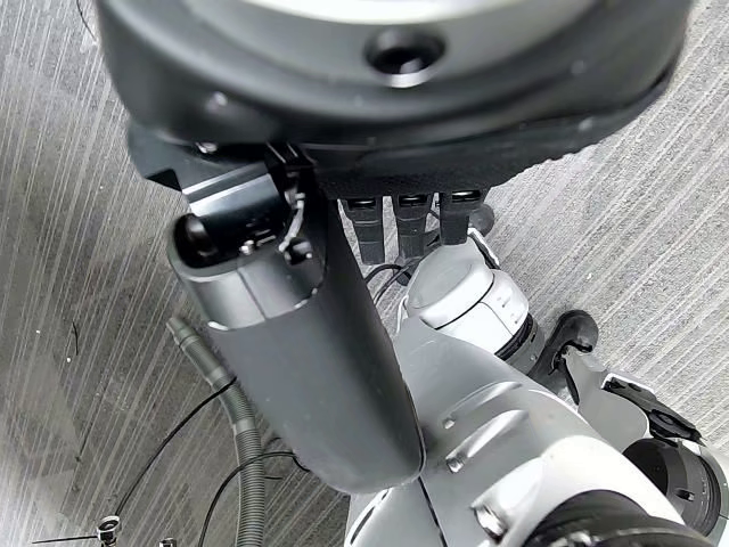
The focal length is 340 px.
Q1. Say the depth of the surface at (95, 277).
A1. Looking through the camera, the surface at (95, 277) is about 801 mm away.

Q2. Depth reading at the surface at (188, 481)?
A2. From where the picture was taken, the surface at (188, 481) is about 958 mm away.

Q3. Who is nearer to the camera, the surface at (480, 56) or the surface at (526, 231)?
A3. Between the surface at (480, 56) and the surface at (526, 231), the one closer to the camera is the surface at (480, 56).

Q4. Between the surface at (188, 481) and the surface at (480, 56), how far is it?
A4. The straight-line distance between the surface at (480, 56) and the surface at (188, 481) is 1189 mm.

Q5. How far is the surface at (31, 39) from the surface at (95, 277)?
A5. Measured in 3D, the distance from the surface at (31, 39) to the surface at (95, 277) is 498 mm.

